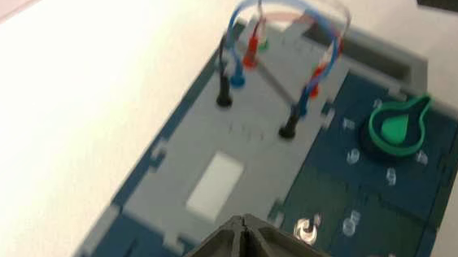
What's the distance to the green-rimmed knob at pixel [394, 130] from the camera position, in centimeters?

Around 26.1 centimeters.

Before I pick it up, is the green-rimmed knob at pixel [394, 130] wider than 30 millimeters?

yes

